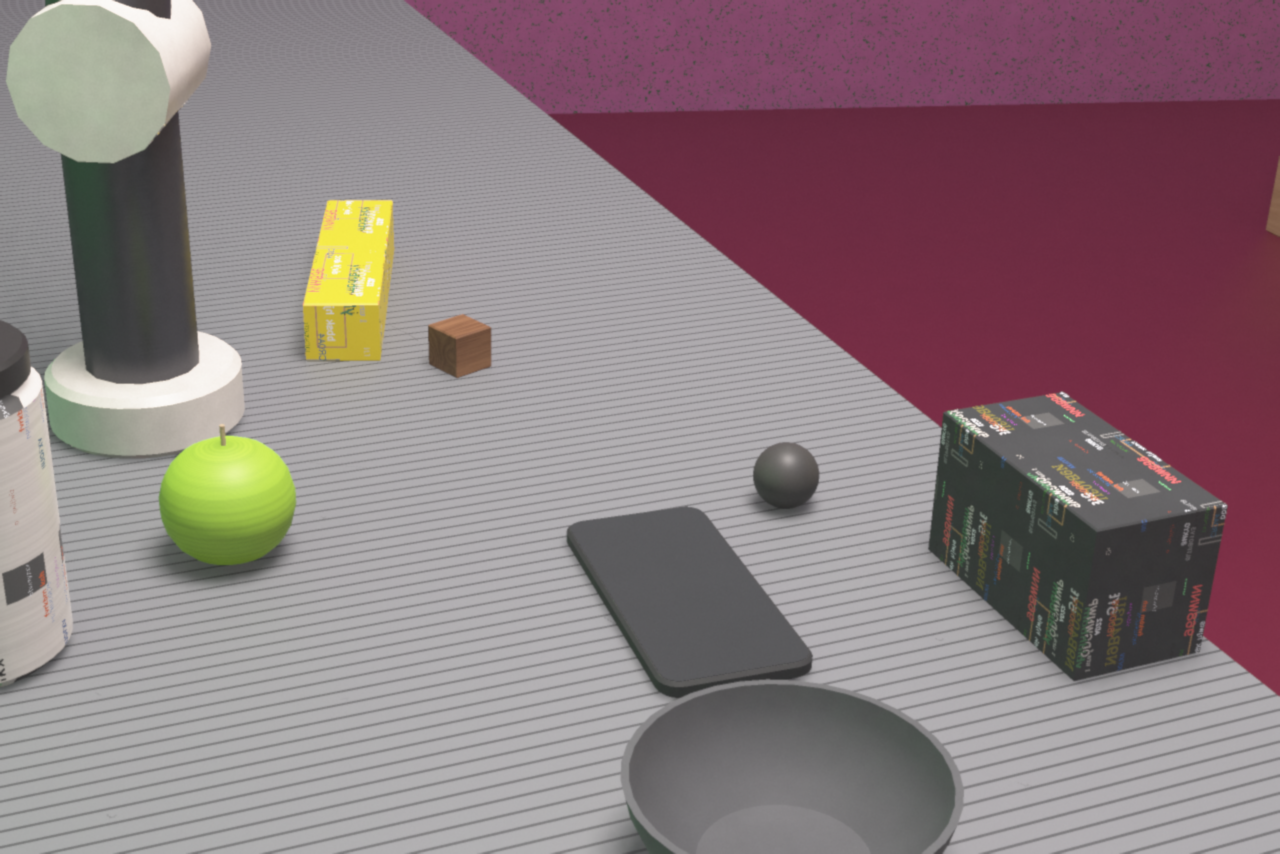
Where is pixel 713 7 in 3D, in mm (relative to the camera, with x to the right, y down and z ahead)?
(178, -1017, 4375)

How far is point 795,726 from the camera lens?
0.70m

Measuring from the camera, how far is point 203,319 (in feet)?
3.69

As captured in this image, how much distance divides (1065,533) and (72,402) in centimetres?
51.0

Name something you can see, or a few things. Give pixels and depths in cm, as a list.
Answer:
- cube (459, 346): 104.7 cm
- box (1075, 534): 76.7 cm

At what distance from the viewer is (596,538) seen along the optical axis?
87.2 cm

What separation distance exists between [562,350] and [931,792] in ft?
1.62

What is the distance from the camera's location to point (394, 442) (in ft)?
3.21

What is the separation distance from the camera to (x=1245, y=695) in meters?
0.78

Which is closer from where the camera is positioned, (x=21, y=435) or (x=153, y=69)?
(x=21, y=435)

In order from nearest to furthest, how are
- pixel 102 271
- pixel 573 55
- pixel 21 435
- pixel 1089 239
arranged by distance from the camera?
pixel 21 435 < pixel 102 271 < pixel 1089 239 < pixel 573 55

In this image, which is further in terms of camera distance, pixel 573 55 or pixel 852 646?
pixel 573 55

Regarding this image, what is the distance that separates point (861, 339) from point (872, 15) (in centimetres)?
153.3

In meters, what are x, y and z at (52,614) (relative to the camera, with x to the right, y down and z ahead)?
(-0.249, 0.079, 0.765)

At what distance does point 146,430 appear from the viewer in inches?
37.10

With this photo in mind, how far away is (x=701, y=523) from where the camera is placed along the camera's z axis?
0.89 metres

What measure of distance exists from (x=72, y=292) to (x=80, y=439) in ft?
0.79

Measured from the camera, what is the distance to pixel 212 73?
5.403 feet
